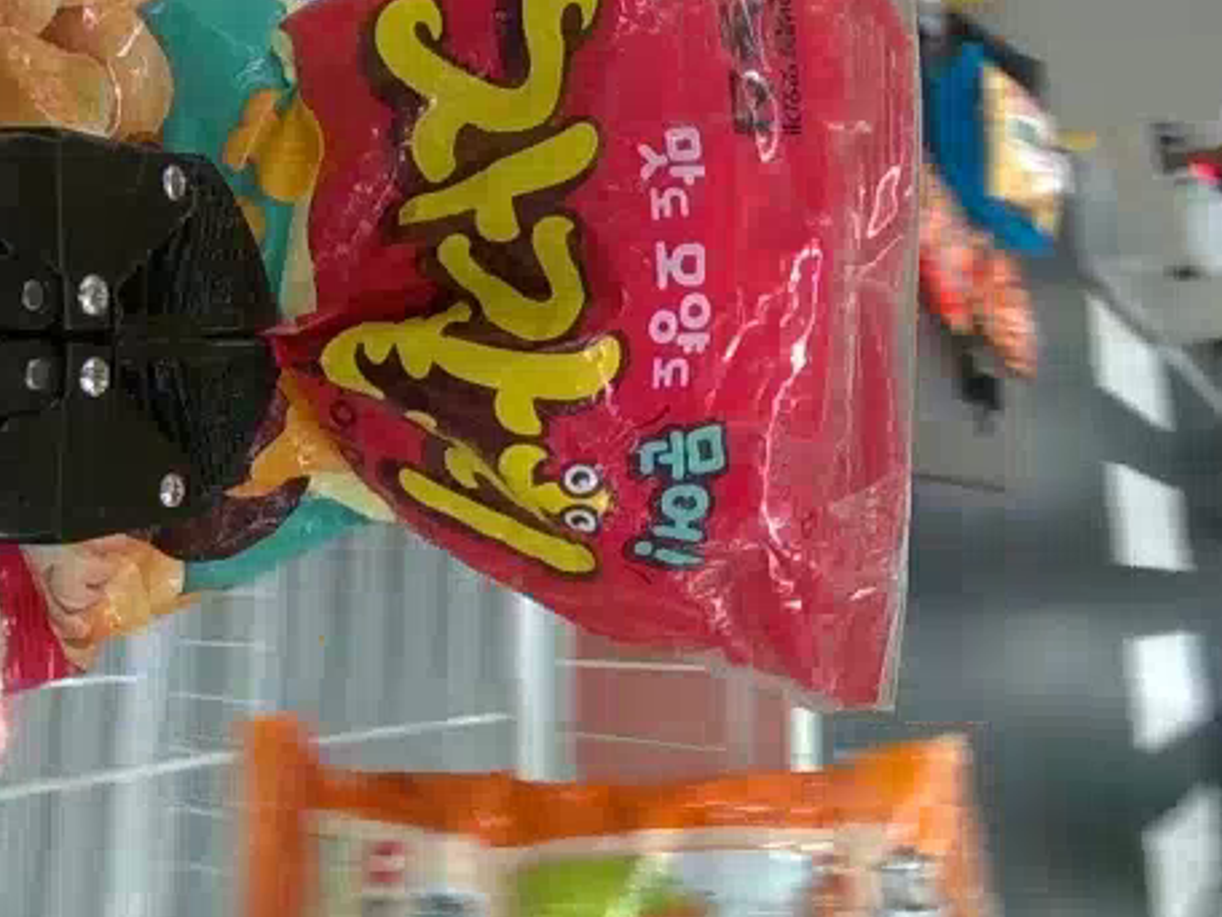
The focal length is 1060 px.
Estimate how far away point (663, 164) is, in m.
0.17
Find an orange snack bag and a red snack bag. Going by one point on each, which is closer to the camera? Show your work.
Orange snack bag: at (837, 872), depth ≈ 29.2 cm
Red snack bag: at (615, 199), depth ≈ 16.6 cm
Comparison: 16.6 < 29.2
Closer to the camera: red snack bag
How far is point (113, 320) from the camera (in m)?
0.14
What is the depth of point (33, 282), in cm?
12.8
